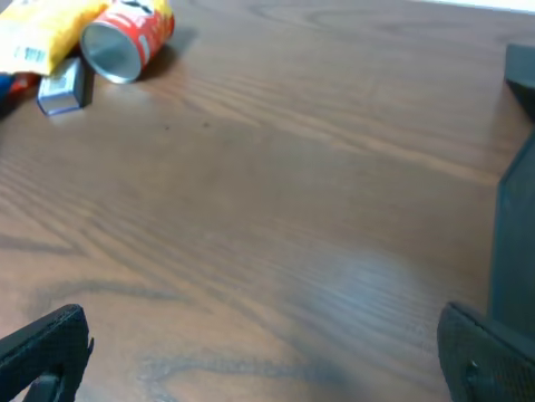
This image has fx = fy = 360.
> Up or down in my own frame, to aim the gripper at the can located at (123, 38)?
Up.
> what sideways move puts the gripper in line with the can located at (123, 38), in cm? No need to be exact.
14cm to the left.
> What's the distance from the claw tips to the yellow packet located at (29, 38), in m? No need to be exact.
0.41m.
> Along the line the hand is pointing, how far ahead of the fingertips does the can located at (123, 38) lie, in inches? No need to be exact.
13in.
